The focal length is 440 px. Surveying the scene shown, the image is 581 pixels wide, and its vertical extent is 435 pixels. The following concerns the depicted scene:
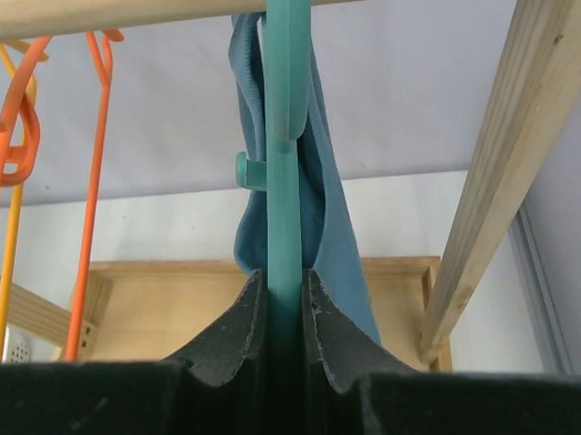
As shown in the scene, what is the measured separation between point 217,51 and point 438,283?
1.282 feet

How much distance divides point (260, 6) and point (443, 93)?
0.522 meters

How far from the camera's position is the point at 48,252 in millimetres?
807

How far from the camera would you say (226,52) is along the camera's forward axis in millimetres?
559

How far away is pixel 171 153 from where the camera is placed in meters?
0.738

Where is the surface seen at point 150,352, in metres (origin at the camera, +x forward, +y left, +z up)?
(0.671, 0.215, -0.207)

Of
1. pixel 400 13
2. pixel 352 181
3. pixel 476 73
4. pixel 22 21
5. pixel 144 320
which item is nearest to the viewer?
pixel 22 21

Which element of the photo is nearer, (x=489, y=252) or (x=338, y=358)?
(x=338, y=358)

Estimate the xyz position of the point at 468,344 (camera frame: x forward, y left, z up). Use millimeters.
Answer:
(604, -250, -178)

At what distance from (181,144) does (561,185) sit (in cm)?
57.1

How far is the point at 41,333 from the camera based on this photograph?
588 mm

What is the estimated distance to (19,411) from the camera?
3.2 centimetres

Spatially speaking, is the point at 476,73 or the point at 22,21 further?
the point at 476,73

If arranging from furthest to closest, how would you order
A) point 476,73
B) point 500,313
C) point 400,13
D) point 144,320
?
point 144,320 → point 500,313 → point 476,73 → point 400,13

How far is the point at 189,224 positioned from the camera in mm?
785

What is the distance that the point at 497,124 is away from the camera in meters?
0.211

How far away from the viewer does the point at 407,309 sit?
2.082ft

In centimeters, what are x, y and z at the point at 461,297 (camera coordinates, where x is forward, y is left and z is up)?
(35.8, -14.2, -6.7)

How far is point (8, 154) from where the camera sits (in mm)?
250

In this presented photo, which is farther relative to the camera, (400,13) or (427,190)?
(427,190)

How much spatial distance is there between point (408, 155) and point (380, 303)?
25.3 centimetres

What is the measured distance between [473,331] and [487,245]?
392mm

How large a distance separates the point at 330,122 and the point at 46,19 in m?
0.539
